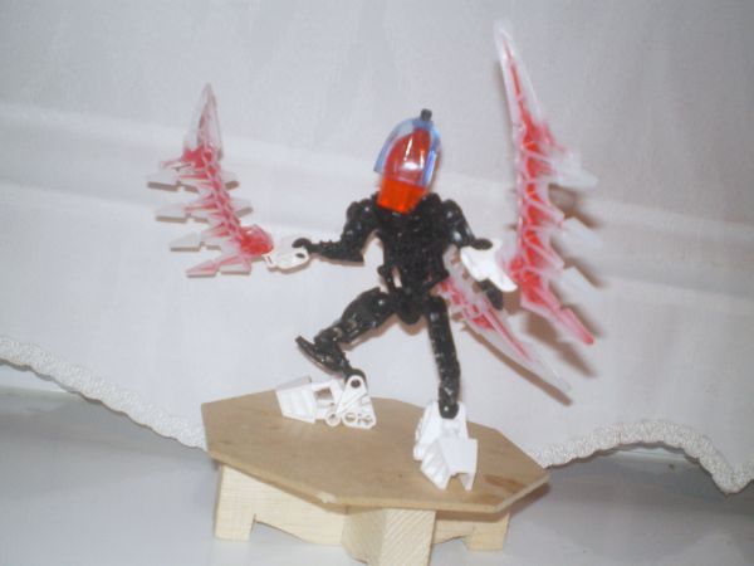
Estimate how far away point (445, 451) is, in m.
0.342
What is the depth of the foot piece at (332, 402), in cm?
38.8
